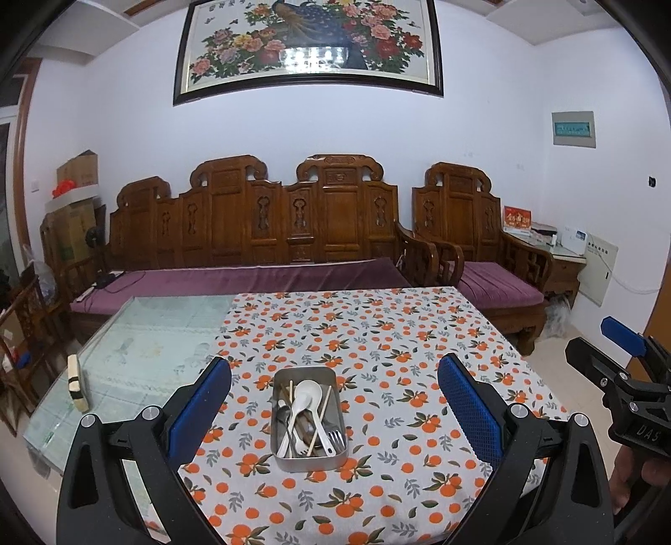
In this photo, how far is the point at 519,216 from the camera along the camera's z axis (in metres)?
1.520

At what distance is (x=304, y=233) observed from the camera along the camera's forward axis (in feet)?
4.953

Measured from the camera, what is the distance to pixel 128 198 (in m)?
1.356

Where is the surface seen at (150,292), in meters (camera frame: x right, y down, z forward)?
(-1.014, 0.039, 1.154)

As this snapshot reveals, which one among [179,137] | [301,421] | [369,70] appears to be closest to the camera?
[301,421]

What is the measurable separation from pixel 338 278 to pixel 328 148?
807mm

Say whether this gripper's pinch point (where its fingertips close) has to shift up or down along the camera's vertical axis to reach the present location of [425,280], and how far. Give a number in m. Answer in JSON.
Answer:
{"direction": "up", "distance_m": 0.055}

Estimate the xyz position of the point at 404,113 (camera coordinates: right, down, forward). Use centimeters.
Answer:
(43.9, -109.4, 133.6)

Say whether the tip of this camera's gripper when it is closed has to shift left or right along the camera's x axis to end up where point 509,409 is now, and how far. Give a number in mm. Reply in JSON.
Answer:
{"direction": "right", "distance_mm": 59}

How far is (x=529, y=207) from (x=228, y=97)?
2304 millimetres

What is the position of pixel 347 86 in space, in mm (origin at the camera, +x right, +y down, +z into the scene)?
(74, -1236, 1251)

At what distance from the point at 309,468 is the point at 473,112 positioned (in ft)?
6.789

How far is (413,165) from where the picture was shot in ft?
4.838

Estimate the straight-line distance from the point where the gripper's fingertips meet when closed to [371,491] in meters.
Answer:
0.339

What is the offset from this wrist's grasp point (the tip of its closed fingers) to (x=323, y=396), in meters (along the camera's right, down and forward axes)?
(-0.023, 0.191, 0.361)

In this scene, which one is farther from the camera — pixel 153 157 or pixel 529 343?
pixel 153 157

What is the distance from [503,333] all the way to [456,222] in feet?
2.595

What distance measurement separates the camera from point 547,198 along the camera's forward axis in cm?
155.5

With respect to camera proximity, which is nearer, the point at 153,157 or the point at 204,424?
the point at 204,424

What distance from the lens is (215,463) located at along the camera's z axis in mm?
332

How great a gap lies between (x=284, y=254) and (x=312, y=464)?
1.304m

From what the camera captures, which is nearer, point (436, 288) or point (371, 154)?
point (436, 288)

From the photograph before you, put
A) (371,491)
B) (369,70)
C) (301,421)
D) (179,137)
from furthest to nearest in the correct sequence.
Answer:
(179,137) > (369,70) > (301,421) > (371,491)

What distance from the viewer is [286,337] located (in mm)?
685

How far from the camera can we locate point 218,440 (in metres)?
0.377

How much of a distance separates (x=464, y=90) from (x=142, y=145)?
2.317 metres

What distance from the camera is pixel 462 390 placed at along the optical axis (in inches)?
3.45
